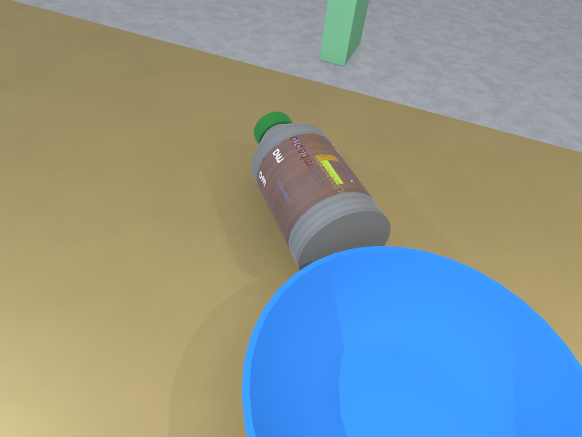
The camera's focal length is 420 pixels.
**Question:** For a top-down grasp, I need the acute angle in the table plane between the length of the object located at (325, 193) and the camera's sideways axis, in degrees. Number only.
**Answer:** 69

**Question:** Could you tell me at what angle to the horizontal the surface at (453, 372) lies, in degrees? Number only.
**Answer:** 3

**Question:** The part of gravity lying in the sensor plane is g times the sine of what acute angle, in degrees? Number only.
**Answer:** 45

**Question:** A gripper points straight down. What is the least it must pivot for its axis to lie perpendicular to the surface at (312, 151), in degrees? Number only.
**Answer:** 2

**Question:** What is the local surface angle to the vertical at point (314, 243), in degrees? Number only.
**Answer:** 0

